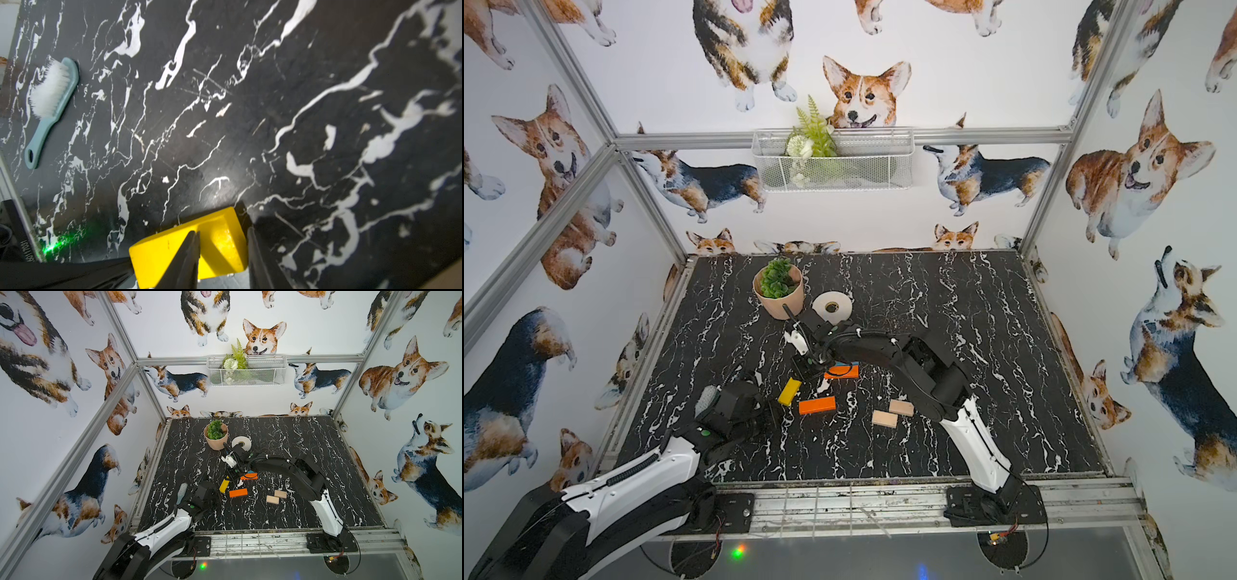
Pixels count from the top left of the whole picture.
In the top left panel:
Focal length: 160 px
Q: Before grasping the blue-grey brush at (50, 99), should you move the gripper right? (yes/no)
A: no
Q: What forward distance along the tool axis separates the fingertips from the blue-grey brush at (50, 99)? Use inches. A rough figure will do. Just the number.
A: 4
